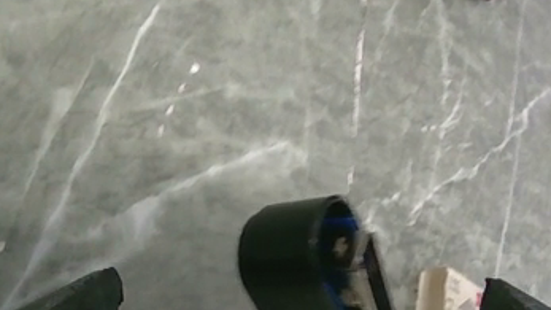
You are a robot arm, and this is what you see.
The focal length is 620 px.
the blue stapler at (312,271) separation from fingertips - 1.1 cm.
